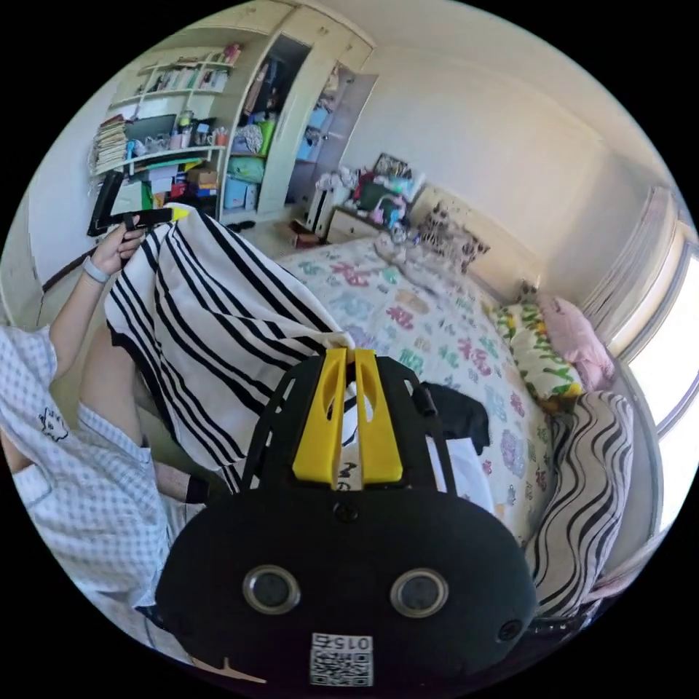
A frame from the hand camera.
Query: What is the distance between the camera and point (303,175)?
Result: 2.0 meters
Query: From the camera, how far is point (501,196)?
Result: 1.2 meters
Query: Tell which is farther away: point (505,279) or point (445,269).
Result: Point (505,279)
